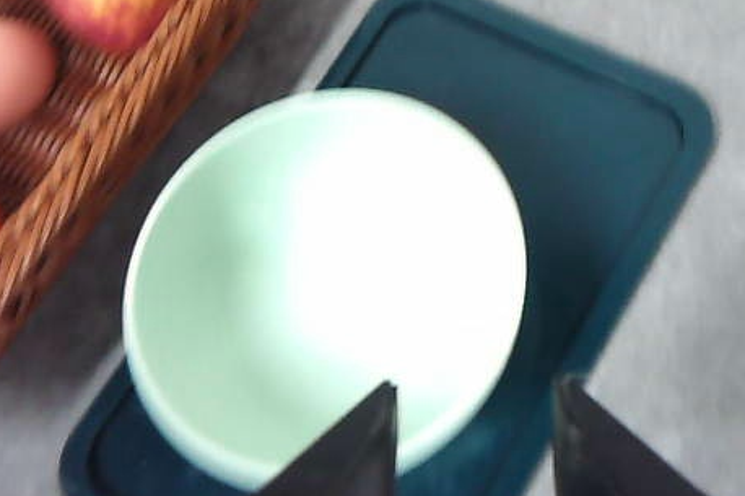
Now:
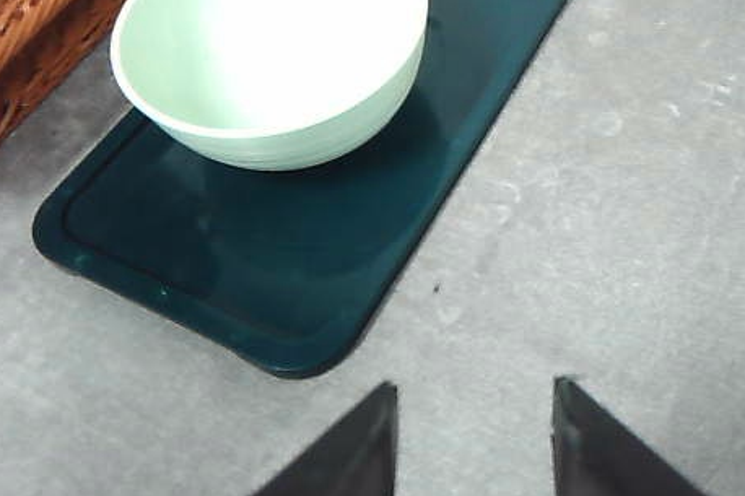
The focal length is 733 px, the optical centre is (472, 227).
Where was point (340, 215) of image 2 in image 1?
[410, 487]
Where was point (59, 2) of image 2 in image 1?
[64, 212]
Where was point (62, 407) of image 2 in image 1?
out of view
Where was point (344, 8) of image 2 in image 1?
[417, 201]
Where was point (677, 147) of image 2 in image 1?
out of view
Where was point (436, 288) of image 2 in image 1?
out of view
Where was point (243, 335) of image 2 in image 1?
out of view
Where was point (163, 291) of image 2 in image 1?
out of view
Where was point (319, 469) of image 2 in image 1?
on the gripper
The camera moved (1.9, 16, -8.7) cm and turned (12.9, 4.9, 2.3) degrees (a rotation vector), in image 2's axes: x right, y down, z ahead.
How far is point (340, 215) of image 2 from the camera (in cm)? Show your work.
Match in image 1: (410, 487)
Lens distortion: small
Without the rotation = (410, 487) rotated by (-12.9, -4.9, -2.3) degrees = (350, 701)
Parallax in y = 701 - 215 = 486 px
Pixels from centre = 701 - 227 = 474 px
Depth = (focal length * move down - pixels from centre * move ahead) / parallax = (733 * 16 - 474 * (-8.7)) / 486 = (11728 - (-4123.8)) / 486 = 15851.8 / 486 = 32.6 cm
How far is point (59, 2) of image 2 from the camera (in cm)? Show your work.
Match in image 1: (64, 212)
Lens distortion: small
Without the rotation = (64, 212) rotated by (-12.9, -4.9, -2.3) degrees = (-31, 402)
Parallax in y = 402 - 2 = 400 px
Pixels from centre = 402 - 227 = 175 px
Depth = (focal length * move down - pixels from centre * move ahead) / parallax = (733 * 16 - 175 * (-8.7)) / 400 = (11728 - (-1522.5)) / 400 = 13250.5 / 400 = 33.1 cm
